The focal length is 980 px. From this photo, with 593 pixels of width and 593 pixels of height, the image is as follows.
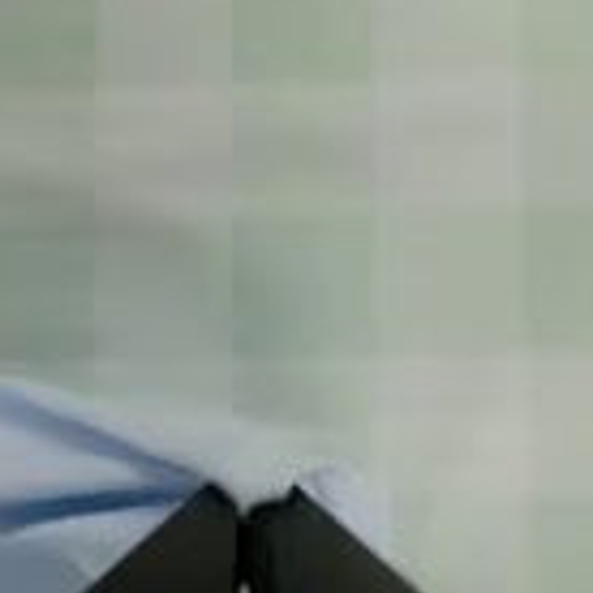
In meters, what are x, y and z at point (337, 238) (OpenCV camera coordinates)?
(0.011, -0.016, 0.271)

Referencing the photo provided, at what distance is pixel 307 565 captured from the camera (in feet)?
0.474

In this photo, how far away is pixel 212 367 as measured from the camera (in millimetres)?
270

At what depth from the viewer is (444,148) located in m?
0.271

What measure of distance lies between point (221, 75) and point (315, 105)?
28 mm

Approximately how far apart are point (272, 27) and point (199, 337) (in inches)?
3.53

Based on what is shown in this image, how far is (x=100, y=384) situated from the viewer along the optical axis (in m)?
0.272

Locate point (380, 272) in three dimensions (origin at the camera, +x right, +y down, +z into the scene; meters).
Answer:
(0.023, -0.006, 0.269)

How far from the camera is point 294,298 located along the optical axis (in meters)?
0.270

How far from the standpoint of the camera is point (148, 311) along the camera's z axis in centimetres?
27.3

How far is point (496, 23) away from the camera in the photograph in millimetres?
274

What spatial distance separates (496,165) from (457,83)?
0.082 ft

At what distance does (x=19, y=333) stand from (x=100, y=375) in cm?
2.7

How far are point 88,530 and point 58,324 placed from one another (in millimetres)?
58

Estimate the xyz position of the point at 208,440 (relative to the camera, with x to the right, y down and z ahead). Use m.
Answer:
(-0.024, 0.039, 0.266)

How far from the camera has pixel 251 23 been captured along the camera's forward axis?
27.9 centimetres

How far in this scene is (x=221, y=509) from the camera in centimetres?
16.7

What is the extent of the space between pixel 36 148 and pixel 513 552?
0.565 ft
